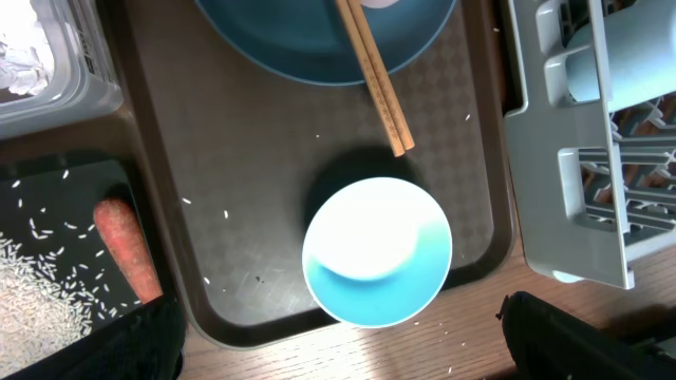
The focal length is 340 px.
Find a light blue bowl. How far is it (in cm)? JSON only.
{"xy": [377, 251], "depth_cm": 31.0}
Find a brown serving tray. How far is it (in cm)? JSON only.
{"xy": [255, 179], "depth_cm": 28.6}
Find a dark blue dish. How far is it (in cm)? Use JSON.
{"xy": [297, 43], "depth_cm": 27.7}
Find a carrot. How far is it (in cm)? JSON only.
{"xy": [128, 248], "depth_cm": 25.1}
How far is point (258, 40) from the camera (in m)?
0.266
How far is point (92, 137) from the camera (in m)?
0.259
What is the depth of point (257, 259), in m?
0.294
